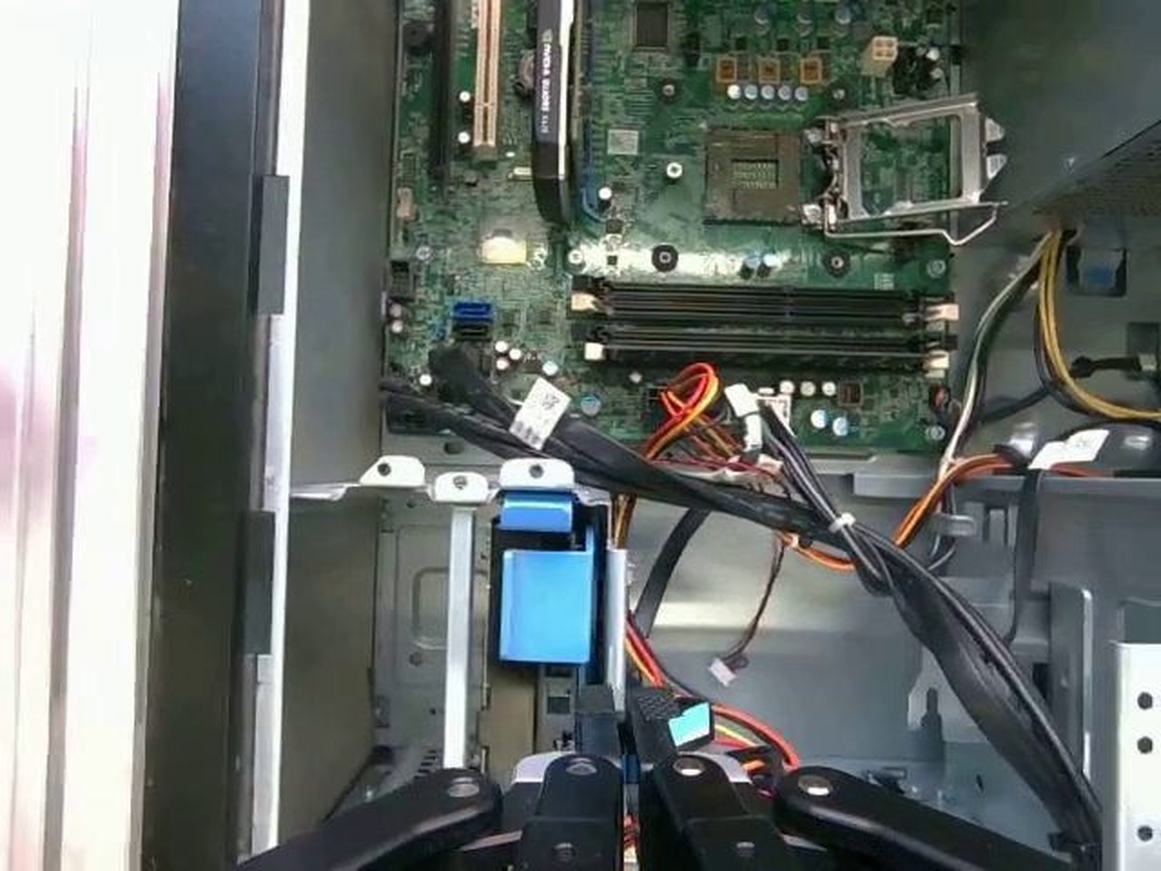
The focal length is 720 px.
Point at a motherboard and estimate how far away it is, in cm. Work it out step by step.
Pixel: (726, 182)
Edge pixels: (390, 225), (927, 225)
Size in the image = 927 - 390 = 537 px
Real size: about 23.0 cm
Distance from the camera = focal length * real size / size in the image = 720 * 23.0 / 537 = 30.8 cm
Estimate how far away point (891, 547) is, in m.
0.252
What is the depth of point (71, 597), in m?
0.331
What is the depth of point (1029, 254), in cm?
31.8
